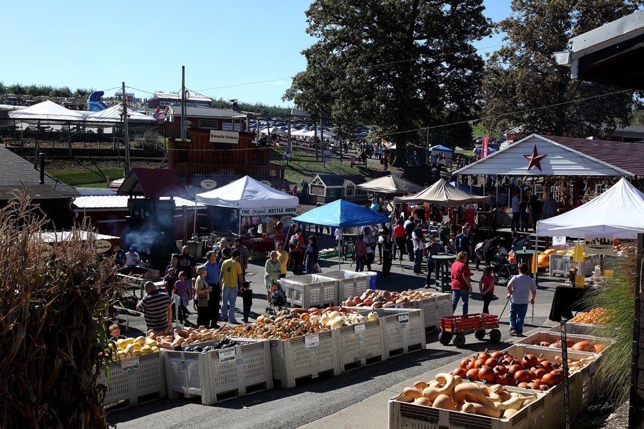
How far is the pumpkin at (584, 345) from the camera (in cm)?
961.7
